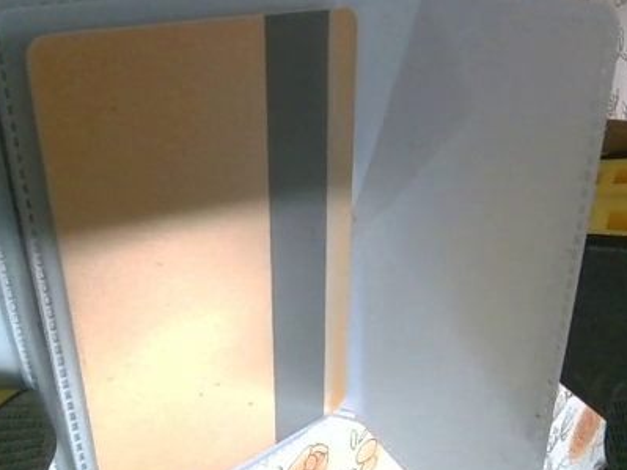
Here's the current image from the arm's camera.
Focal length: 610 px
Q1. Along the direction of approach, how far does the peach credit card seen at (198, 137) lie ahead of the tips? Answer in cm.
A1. 1.8

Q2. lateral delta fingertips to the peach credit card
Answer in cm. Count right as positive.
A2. -1.9

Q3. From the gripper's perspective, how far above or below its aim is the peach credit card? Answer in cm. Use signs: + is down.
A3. -3.8

